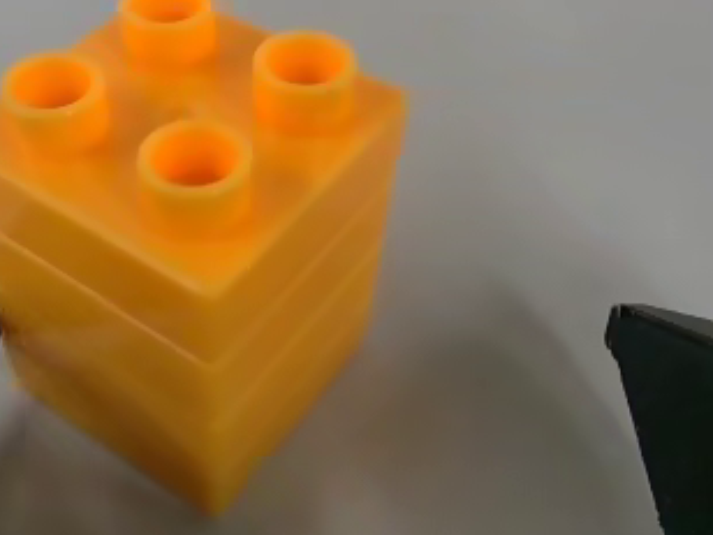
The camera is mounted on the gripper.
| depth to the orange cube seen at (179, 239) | 7.7 centimetres |
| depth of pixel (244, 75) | 9.2 centimetres |
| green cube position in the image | not visible |
